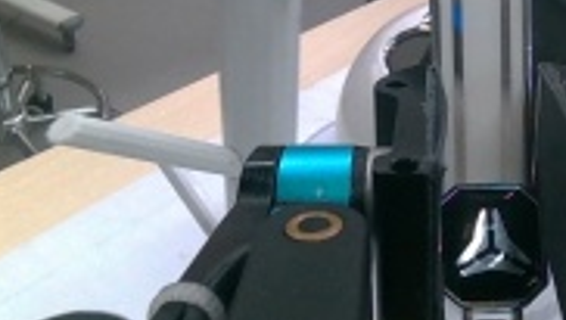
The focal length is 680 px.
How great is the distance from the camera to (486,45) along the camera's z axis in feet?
0.334

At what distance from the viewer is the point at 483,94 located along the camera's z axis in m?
0.100

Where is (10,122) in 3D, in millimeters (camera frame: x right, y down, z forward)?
(-440, -66, 1241)

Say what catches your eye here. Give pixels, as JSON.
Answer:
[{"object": "black octagonal badge", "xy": [489, 250]}]

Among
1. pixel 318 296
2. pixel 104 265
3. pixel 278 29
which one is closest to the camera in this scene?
pixel 318 296

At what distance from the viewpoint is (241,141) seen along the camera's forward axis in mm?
185

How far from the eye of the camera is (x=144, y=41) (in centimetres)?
168.9

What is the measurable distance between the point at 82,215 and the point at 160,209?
0.036 m

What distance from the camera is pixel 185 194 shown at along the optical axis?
233mm

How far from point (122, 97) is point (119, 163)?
113.2 centimetres

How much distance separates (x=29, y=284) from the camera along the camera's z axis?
1.077 ft

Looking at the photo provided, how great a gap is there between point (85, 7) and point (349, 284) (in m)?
1.852

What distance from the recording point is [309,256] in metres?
0.070

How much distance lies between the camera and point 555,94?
0.300 ft

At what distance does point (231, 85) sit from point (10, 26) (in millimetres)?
1682

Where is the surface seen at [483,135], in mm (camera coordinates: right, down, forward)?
(30, -4, 99)

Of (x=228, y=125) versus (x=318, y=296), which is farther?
(x=228, y=125)
